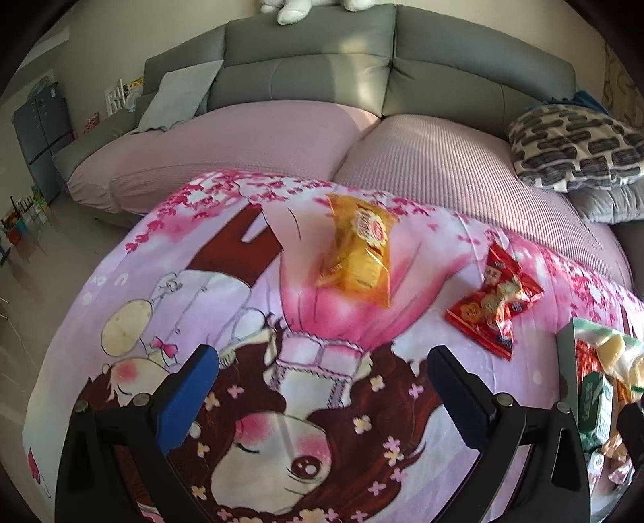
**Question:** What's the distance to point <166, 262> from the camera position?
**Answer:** ~22.2 centimetres

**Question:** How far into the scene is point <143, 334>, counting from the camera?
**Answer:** ~17.1 centimetres

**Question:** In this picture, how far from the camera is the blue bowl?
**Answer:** This photo doesn't show any blue bowl.

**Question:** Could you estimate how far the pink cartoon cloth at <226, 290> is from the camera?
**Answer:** ~20.0 centimetres

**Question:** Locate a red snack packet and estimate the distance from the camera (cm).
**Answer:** <494, 304>, 16.1 centimetres

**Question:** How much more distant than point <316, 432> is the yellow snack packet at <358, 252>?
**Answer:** ~3.9 centimetres

